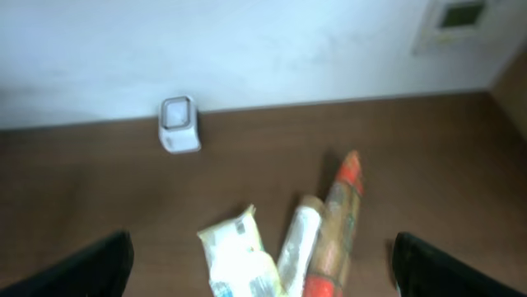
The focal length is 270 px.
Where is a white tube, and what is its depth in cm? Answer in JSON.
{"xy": [300, 242], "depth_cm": 47.7}
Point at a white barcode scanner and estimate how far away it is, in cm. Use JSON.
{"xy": [178, 124], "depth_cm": 67.5}
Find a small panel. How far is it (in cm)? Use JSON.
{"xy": [461, 16], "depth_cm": 54.5}
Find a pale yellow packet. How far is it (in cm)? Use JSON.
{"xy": [239, 260], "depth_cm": 46.0}
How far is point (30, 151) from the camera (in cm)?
76.4
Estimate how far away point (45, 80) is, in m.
0.697
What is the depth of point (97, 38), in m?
0.600
